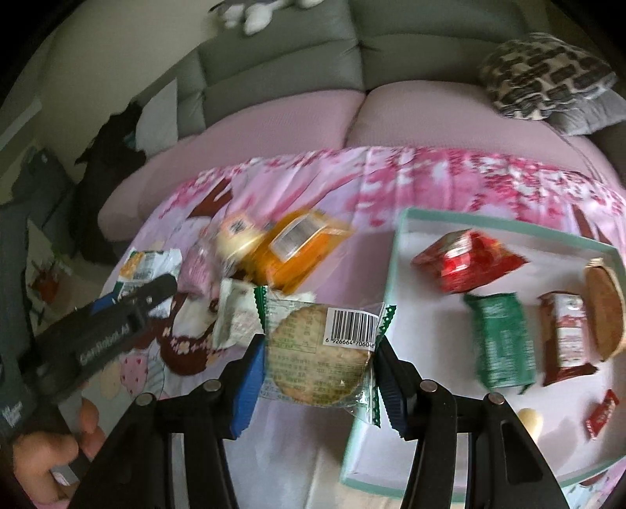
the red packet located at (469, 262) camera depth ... 0.148 meters
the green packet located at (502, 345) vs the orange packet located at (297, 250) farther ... the orange packet
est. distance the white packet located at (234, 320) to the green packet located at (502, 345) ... 0.208 meters
